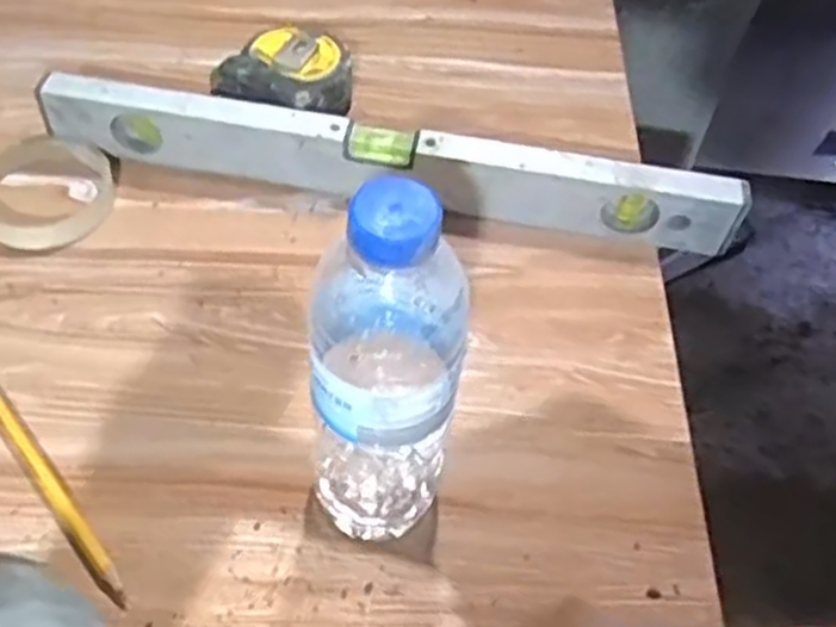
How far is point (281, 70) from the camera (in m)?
0.60
